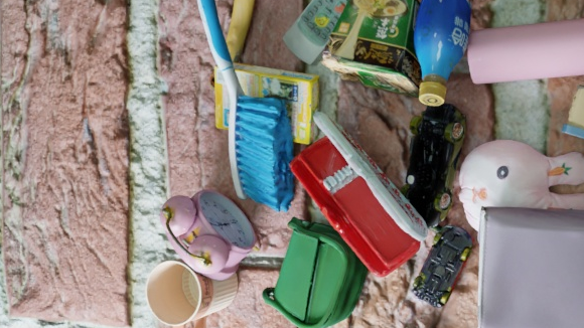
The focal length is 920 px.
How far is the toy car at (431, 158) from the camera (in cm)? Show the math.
Edges: (446, 103), (430, 227)
Real span ≈ 15.5 cm
Span in the image = sqrt((446 - 430)^2 + (227 - 103)^2) = 125 px
Distance from the camera = focal length * real span / span in the image = 920 * 15.5 / 125 = 114.1 cm
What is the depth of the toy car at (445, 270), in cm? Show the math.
Edges: (462, 228), (425, 302)
Real span ≈ 10.2 cm
Span in the image = sqrt((462 - 425)^2 + (302 - 228)^2) = 83 px
Distance from the camera = focal length * real span / span in the image = 920 * 10.2 / 83 = 113.1 cm
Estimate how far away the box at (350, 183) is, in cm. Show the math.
Edges: (313, 117), (420, 247)
Real span ≈ 20.5 cm
Span in the image = sqrt((420 - 313)^2 + (247 - 117)^2) = 168 px
Distance from the camera = focal length * real span / span in the image = 920 * 20.5 / 168 = 112.3 cm
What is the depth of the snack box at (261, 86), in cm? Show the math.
Edges: (213, 92), (317, 109)
Real span ≈ 13.6 cm
Span in the image = sqrt((317 - 213)^2 + (109 - 92)^2) = 105 px
Distance from the camera = focal length * real span / span in the image = 920 * 13.6 / 105 = 119.2 cm
